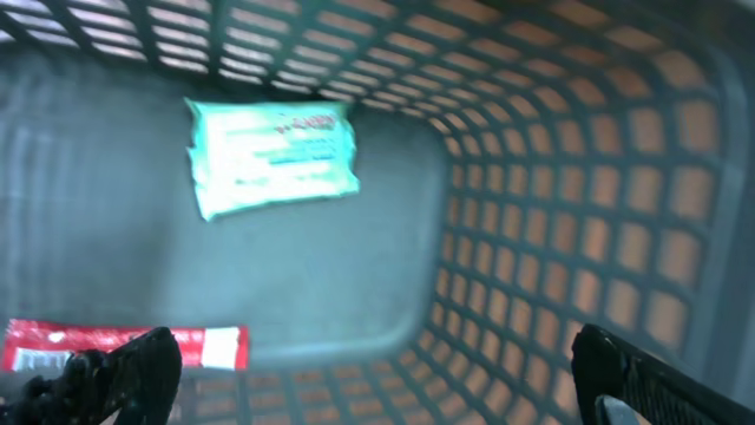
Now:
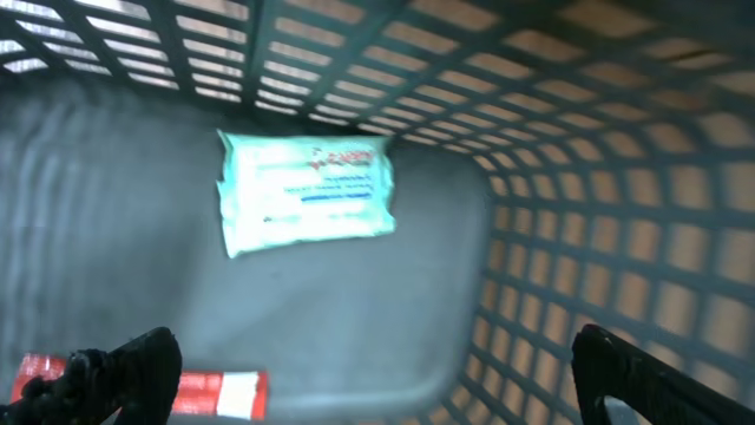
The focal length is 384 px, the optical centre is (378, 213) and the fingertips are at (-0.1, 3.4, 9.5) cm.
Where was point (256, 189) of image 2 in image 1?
[226, 154]
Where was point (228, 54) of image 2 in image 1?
[191, 22]
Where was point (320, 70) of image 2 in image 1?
[279, 36]
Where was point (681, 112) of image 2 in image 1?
[591, 67]
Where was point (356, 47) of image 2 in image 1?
[309, 12]
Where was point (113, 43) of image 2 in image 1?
[78, 11]
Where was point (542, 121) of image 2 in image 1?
[482, 79]
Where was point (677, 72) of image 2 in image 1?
[577, 29]
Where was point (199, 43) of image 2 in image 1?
[163, 10]
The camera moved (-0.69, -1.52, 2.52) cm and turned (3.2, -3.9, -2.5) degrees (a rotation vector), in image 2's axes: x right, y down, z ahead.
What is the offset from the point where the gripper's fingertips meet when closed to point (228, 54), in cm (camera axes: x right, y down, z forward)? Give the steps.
Match in image 1: (191, 22)
Lens distortion: small
Corrected for the turn = (191, 22) rotated by (-3.2, 3.9, 2.5) degrees = (234, 46)
Shift in y = 46 - 54 = -8 px, too small to triangulate
Estimated depth ~ 18.1 cm
Right of the camera = (x - centre x) * depth / focal length = (228 - 378) * 18.1 / 384 = -7.1 cm
Down from the camera = (y - centre y) * depth / focal length = (54 - 213) * 18.1 / 384 = -7.5 cm
Offset = (right, down, depth) - fingertips = (-7.1, -7.5, 18.1) - (-0.1, 3.4, 9.5) = (-7.0, -10.9, 8.6) cm
Would closing now pinch that exact spot? no
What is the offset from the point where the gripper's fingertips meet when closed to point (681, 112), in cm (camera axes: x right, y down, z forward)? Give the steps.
Match in image 1: (591, 67)
Lens distortion: small
Corrected for the turn = (591, 67) rotated by (-3.2, 3.9, 2.5) degrees = (628, 96)
Shift in x = 628 - 681 = -53 px
Pixels from centre = 628 - 378 = 250 px
Depth = (focal length * move right - pixels from centre * move ahead) / shift = (384 * (-0.69) - 250 * 2.52) / (-53) = (-264.96 - 630) / (-53) = -894.96 / (-53) = 16.9 cm
Right of the camera ~ 13.5 cm
Down from the camera ~ -4.5 cm
Offset = (right, down, depth) - fingertips = (13.5, -4.5, 16.9) - (-0.1, 3.4, 9.5) = (13.6, -7.9, 7.4) cm
Would closing now pinch that exact spot? no
